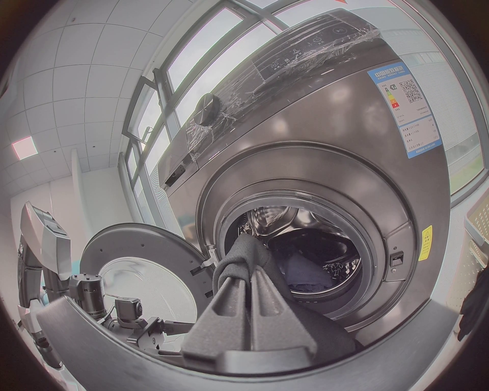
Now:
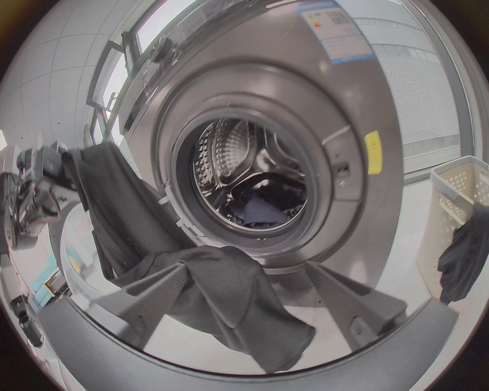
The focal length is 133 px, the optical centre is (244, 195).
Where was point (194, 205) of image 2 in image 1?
hidden
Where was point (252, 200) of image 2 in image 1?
[293, 258]
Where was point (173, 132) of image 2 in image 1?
[224, 205]
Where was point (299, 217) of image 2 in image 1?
[346, 285]
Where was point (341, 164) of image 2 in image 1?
[397, 254]
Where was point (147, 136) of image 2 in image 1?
[193, 200]
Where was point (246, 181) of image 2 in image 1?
[285, 234]
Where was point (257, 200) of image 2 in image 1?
[298, 258]
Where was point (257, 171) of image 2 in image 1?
[297, 226]
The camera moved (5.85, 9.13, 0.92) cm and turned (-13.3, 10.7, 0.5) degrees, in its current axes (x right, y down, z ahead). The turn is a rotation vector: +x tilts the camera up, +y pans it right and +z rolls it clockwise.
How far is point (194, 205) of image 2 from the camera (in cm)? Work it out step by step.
Match in image 1: hidden, so can't triangulate
Depth: about 34.5 cm
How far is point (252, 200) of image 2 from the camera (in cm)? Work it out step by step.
Match in image 1: (293, 258)
Lens distortion: too large to triangulate
Depth: about 46.2 cm
